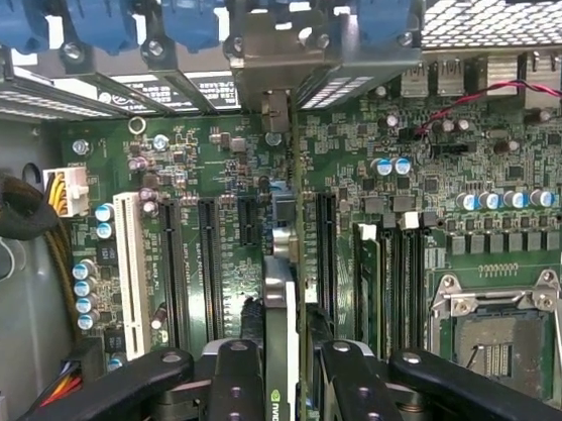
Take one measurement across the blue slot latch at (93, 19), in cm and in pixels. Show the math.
Real size ≈ 1.2 cm
Edge pixels: (74, 25), (129, 9)
Apparent size = √((129 − 74)² + (25 − 9)²) = 57 px
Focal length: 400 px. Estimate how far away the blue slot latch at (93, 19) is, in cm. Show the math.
Depth = focal length × real size ÷ apparent size = 400 × 1.2 ÷ 57 = 8.4 cm
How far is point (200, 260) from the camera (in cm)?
21.3
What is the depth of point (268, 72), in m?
0.103
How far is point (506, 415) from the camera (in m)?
0.076
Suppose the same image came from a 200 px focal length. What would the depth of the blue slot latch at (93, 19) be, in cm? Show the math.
Depth = focal length × real size ÷ apparent size = 200 × 1.2 ÷ 57 = 4.2 cm
